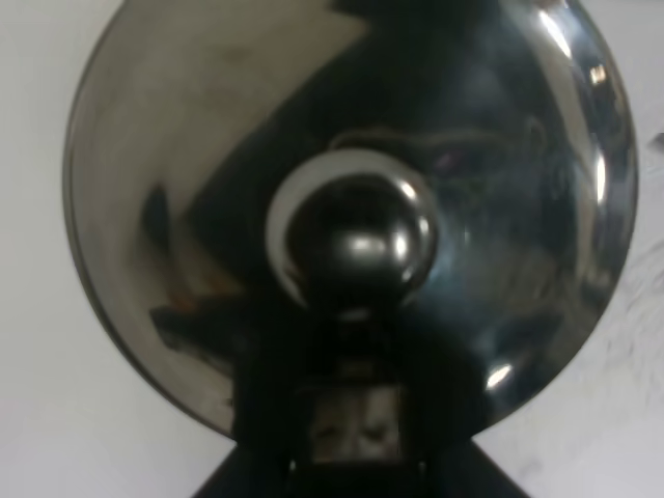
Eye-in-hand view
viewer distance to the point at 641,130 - 26.9 cm.
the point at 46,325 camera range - 31.7 cm.
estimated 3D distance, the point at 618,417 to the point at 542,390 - 5.0 cm.
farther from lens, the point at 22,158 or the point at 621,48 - The point at 22,158.
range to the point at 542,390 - 25.2 cm.
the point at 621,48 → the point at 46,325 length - 29.5 cm.
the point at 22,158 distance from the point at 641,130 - 28.7 cm.
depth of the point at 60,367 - 31.6 cm.
